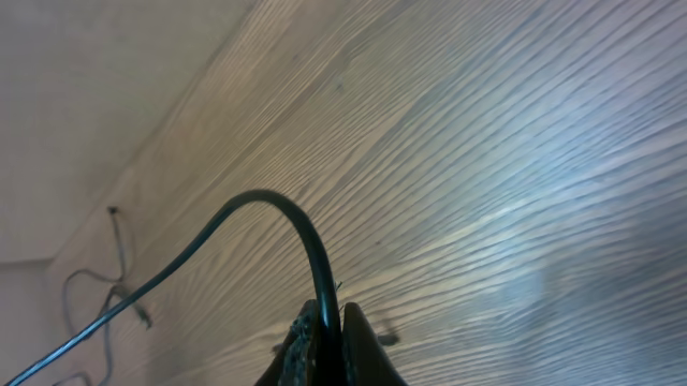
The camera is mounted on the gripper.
[request] Work out how far the point at (140, 267) is from the camera's viewpoint.
[reply] ~597mm
[request] Work out how far the point at (326, 169) is from the camera's viewpoint.
[reply] ~373mm
[request] Which has more distance from the camera: the point at (206, 216) or the point at (281, 132)?
[reply] the point at (206, 216)
[request] Are the camera and the point at (175, 20) separated by more than 330mm?
[reply] yep
[request] Camera-to-point at (620, 276) range?
[reply] ~230mm
[request] The point at (94, 26) is less than 800mm from camera, true?
[reply] yep
[request] What's the length of the vector from the point at (175, 20) to the point at (206, 216)?
[reply] ~256mm
